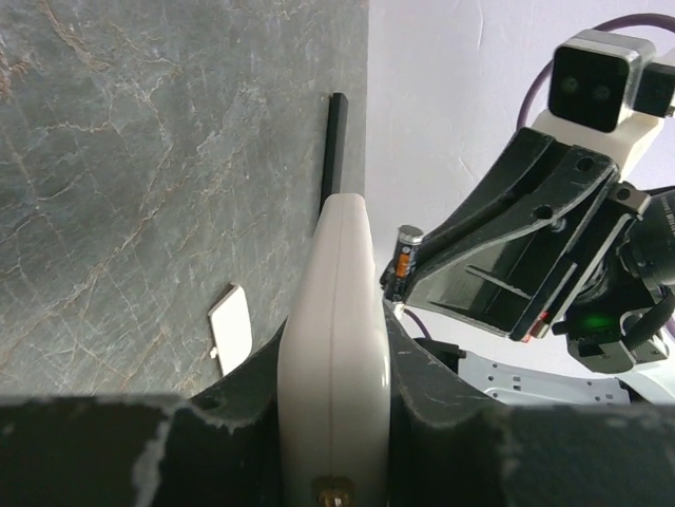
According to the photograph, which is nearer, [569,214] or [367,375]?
[367,375]

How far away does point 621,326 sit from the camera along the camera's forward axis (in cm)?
31.4

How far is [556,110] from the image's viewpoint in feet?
0.81

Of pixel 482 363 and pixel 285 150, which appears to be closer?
pixel 285 150

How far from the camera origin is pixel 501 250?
0.22 metres

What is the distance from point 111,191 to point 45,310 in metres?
0.05

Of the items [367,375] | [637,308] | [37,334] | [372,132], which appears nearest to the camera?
[367,375]

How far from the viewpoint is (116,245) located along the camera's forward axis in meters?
0.17

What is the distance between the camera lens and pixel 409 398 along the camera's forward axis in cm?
7.4

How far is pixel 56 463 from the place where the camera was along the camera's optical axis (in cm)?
3.2

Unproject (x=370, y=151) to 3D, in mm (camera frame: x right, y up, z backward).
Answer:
(55, 167, -746)

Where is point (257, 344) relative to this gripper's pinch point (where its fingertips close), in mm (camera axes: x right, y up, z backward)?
(-57, -44, -168)

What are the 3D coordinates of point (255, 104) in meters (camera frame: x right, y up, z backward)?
(-0.050, 0.092, -0.283)

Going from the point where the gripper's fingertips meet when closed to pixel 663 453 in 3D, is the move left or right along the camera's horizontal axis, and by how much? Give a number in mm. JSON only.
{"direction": "right", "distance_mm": 22}

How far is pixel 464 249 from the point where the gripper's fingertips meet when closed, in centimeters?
7.6

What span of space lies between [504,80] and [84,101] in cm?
65.9

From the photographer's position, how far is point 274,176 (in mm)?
327

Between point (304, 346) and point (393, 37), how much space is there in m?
0.70

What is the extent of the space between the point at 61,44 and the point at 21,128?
3.0 cm

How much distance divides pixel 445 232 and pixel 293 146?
0.625 ft

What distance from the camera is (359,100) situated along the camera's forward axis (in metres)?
0.63

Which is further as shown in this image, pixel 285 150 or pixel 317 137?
pixel 317 137

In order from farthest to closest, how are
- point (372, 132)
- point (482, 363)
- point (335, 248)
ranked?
point (372, 132)
point (482, 363)
point (335, 248)

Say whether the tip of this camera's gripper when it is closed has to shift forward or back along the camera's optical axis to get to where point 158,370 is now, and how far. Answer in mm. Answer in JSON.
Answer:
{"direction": "forward", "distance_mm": 52}

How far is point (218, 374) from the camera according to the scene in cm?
26.1

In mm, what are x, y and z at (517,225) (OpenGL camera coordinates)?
(83, 13, -207)
